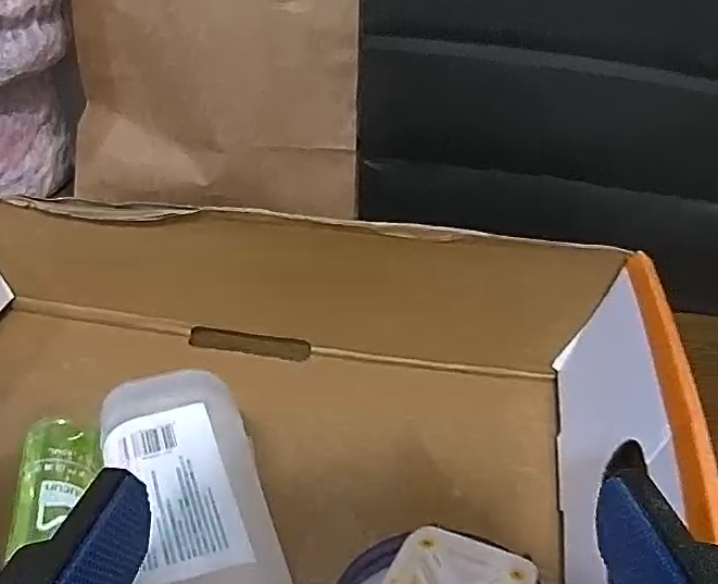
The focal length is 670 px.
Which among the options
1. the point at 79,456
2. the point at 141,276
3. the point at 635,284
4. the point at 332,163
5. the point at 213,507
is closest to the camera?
the point at 213,507

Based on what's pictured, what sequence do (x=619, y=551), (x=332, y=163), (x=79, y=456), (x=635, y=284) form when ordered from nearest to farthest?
(x=619, y=551) < (x=79, y=456) < (x=635, y=284) < (x=332, y=163)

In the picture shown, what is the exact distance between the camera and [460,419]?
0.880 feet

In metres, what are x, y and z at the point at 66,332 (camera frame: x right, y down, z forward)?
(-0.146, 0.020, 0.310)

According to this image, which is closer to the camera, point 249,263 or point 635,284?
point 635,284

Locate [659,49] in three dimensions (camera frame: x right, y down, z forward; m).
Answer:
(0.138, -0.112, 0.270)

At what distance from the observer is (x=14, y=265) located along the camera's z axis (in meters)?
0.312

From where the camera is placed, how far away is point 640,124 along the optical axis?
0.953 ft

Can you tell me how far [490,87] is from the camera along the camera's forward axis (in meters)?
0.300

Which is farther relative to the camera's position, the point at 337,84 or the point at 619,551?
the point at 337,84

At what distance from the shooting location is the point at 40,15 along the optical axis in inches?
14.50

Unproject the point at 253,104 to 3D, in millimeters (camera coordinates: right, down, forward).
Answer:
(-60, -106, 365)

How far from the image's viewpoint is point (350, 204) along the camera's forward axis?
15.01 inches

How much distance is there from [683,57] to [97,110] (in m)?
0.360

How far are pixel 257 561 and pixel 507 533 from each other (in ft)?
0.367

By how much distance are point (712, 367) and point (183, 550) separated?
0.264 metres

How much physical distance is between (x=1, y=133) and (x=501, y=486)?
0.374 m

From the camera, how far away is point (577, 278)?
25.7 centimetres

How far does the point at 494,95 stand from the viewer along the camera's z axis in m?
0.301

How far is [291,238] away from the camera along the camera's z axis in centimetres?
27.2

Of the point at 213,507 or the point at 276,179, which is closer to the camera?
the point at 213,507

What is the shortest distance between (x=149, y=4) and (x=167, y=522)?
1.047ft

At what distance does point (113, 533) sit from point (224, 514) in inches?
2.28
